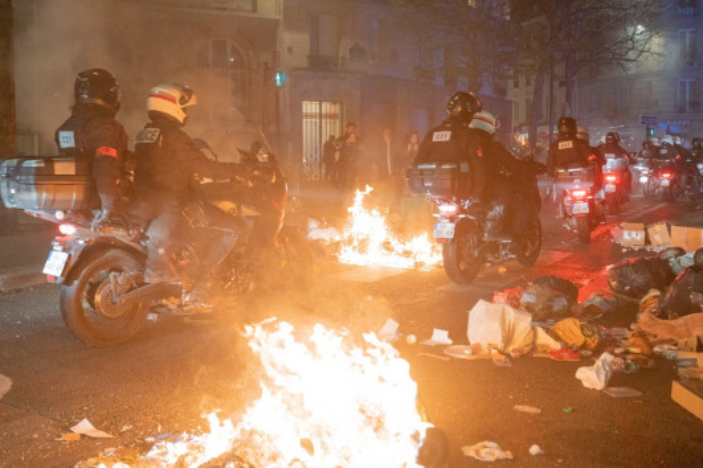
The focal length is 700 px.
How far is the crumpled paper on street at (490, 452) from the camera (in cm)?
332.0
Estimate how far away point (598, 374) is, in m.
4.332
